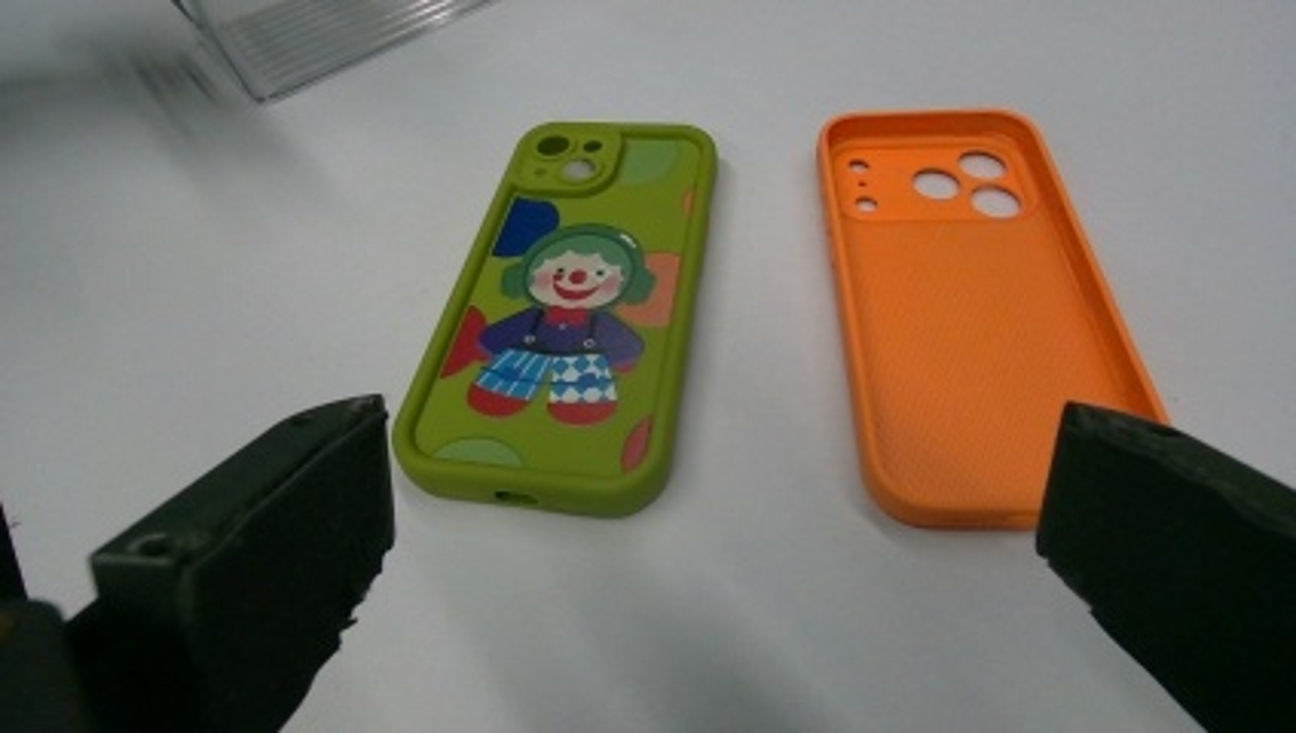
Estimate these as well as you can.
Verify: width of the green case at 536,416 > 200 millimeters?
[1] No
[2] Yes
1
the depth at the orange case at 982,328?
[1] 92 millimeters
[2] 194 millimeters
2
Give me the depth of the green case at 536,416.
[1] 279 millimeters
[2] 115 millimeters
[3] 179 millimeters
[4] 74 millimeters
3
